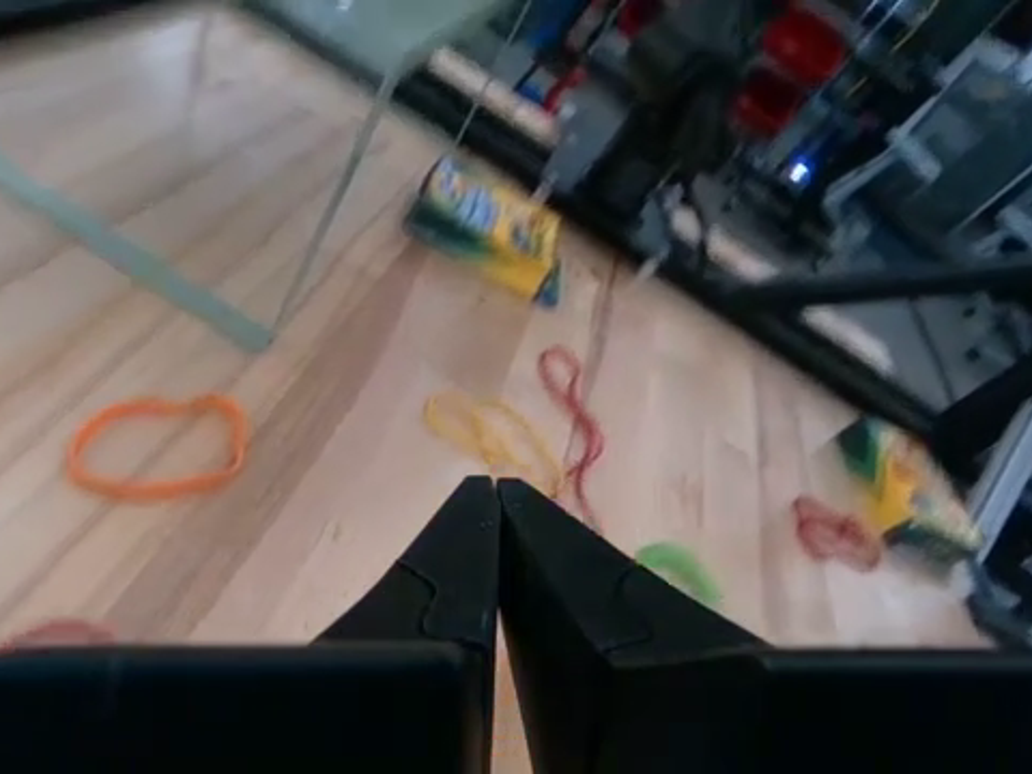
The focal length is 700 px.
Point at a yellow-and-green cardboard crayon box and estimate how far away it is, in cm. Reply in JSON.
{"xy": [474, 216], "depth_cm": 45.6}
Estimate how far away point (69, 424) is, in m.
0.26
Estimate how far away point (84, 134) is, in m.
0.37
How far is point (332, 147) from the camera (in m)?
0.48
